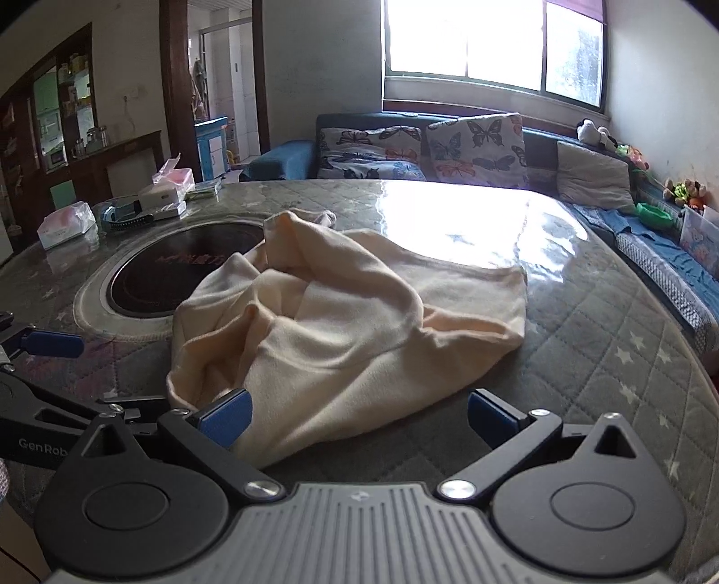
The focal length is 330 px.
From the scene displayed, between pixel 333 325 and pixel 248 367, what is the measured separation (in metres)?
0.068

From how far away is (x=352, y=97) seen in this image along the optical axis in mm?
1767

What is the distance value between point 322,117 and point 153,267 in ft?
6.025

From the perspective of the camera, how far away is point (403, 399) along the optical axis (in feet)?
0.604

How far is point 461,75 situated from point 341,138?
4.525ft

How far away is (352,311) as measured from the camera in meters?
0.240

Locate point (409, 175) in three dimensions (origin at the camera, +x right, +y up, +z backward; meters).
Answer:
(0.247, 0.725, -1.626)

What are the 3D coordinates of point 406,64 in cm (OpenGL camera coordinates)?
(35.7, 202.7, -212.8)

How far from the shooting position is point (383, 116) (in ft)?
5.706

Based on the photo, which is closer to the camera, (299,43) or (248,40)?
(299,43)

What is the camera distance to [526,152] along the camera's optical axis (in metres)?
1.703

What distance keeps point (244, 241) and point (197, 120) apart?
3520 mm

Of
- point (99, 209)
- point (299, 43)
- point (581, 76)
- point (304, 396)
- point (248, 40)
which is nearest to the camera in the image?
point (304, 396)

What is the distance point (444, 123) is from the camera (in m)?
1.662

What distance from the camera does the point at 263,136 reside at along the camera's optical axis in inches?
77.08

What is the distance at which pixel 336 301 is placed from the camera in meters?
0.247

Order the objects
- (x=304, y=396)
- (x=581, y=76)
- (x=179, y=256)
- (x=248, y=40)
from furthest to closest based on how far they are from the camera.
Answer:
(x=248, y=40) > (x=581, y=76) > (x=179, y=256) > (x=304, y=396)

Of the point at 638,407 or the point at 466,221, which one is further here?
the point at 466,221

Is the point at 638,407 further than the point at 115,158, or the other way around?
the point at 115,158

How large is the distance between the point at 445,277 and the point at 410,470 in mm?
195

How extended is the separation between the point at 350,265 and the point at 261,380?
0.441ft

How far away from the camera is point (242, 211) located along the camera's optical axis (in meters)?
0.491

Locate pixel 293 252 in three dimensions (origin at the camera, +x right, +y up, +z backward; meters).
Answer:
(-0.064, 0.056, -0.299)
